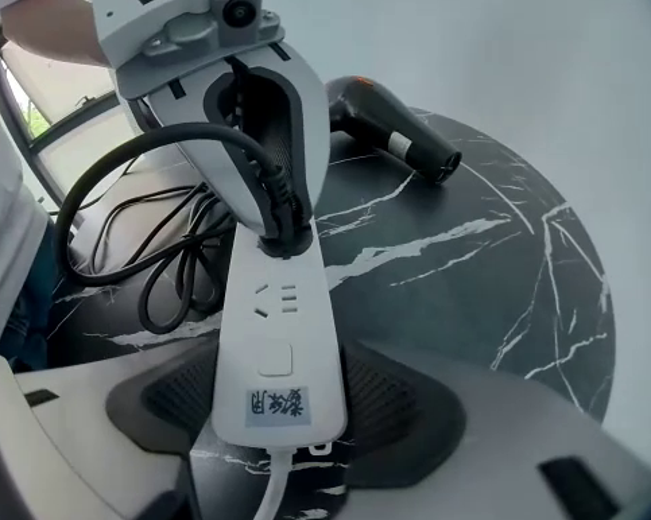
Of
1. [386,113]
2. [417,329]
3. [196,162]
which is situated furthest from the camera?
[386,113]

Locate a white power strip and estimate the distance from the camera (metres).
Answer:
(276, 349), 0.084 metres

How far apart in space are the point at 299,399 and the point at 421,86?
28.05 inches

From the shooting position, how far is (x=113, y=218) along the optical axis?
169 mm

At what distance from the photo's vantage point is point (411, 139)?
0.646 ft

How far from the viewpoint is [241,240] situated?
0.097 metres

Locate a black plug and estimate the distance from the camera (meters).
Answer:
(285, 228), 0.100 meters

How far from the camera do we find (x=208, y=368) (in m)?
0.071

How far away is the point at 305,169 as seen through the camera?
0.096 meters

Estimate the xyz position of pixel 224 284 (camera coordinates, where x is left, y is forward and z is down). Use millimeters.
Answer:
(70, 130, 19)

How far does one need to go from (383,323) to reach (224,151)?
12.9cm

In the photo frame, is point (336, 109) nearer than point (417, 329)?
No

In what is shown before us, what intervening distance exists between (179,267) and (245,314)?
0.080 meters

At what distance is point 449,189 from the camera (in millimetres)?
212

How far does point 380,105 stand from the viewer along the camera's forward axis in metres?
0.208

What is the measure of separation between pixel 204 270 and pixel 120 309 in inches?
3.10

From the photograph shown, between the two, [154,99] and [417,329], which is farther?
[417,329]

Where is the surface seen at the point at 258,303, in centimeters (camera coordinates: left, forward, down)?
(3.2, 9.5, 2.2)

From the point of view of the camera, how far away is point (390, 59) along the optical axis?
0.465 m
